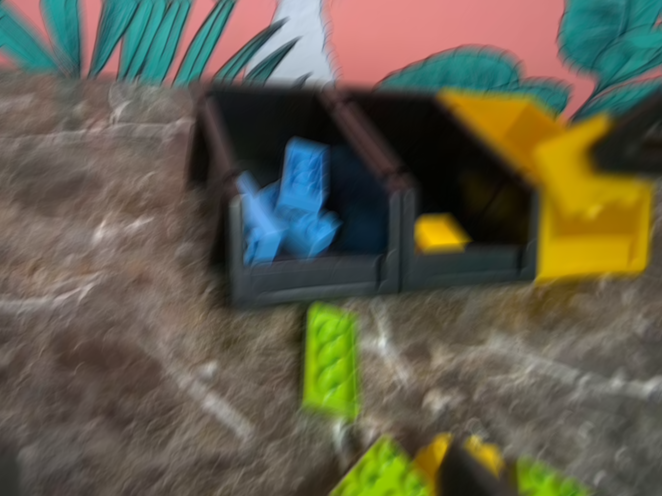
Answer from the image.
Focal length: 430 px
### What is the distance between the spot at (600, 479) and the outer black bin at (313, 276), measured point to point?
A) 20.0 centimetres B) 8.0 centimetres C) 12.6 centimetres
A)

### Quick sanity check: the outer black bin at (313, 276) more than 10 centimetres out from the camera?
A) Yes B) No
A)

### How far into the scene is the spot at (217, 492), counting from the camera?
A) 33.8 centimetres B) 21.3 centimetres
B)

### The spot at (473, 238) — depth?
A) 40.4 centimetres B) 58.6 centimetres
A)

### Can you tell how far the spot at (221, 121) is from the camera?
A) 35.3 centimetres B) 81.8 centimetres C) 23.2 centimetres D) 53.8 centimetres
A)

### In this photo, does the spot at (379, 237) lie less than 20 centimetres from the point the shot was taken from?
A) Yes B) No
B)

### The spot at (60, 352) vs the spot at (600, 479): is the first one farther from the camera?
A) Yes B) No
B)

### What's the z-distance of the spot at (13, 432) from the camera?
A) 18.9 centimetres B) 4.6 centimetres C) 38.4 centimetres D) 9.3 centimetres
A)

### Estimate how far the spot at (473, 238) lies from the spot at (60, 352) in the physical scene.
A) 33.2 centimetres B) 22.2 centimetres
A)

